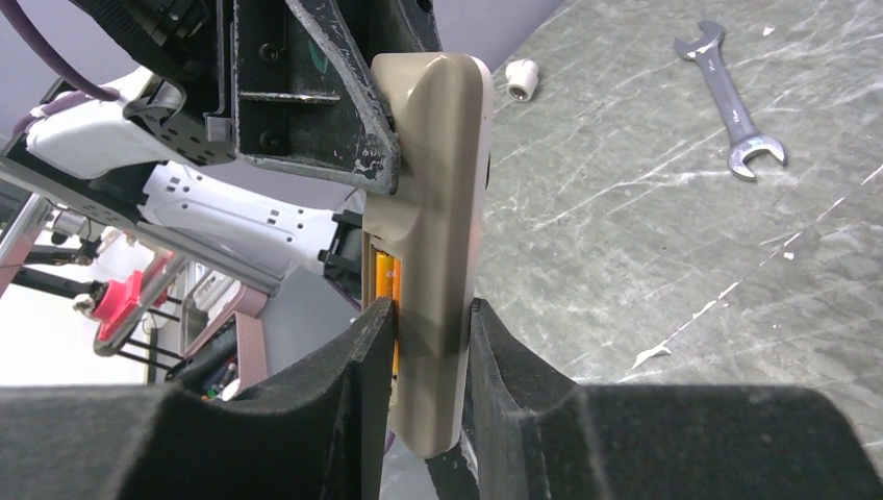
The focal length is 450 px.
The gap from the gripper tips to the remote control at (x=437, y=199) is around 4 cm.
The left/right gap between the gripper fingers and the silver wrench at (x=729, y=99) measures 29 cm to the right.
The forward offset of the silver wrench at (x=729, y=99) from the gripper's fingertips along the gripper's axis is 32 cm.
